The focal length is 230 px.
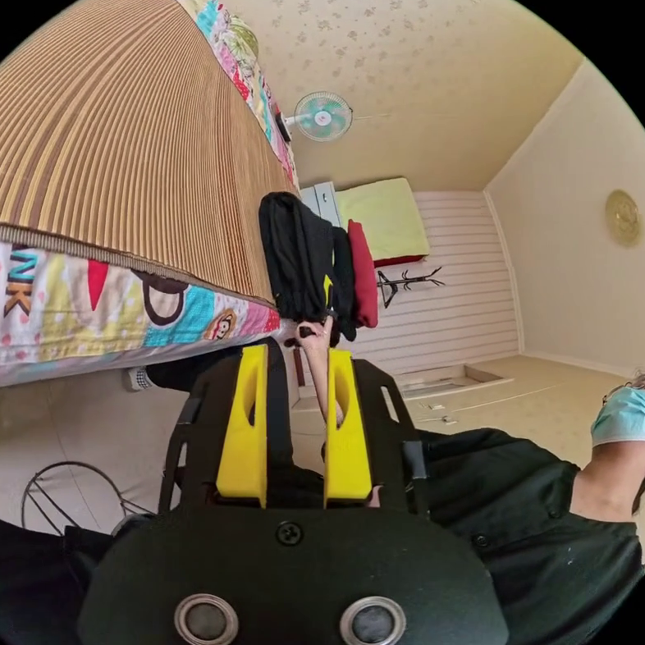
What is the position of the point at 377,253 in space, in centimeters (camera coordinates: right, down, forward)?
(56.8, -71.4, 234.3)

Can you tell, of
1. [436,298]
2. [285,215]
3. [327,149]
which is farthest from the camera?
[436,298]

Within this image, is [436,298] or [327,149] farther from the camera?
[436,298]

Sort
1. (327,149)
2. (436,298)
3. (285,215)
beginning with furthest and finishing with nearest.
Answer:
(436,298) > (327,149) > (285,215)

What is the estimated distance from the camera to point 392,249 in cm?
232.6

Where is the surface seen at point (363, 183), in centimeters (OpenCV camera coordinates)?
(48.4, -156.6, 236.8)

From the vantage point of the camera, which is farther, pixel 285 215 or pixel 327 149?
pixel 327 149

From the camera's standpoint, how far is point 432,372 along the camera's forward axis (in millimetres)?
2570

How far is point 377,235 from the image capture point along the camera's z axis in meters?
2.339

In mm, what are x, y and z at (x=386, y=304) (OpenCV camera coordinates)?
(737, -219, 2616)

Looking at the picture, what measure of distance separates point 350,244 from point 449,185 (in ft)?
8.526

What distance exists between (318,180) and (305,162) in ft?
1.086

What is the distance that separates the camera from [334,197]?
2223 millimetres

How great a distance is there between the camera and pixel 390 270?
2607mm

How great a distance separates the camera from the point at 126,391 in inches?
26.15

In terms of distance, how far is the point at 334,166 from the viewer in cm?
205.6

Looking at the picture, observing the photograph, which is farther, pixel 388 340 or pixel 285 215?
pixel 388 340

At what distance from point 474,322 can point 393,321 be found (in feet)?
3.489

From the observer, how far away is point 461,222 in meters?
2.555

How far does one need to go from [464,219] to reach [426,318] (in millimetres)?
1422

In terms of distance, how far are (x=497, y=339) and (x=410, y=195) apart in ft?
6.625

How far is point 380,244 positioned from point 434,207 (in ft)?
3.473

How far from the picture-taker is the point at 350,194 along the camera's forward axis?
7.712ft
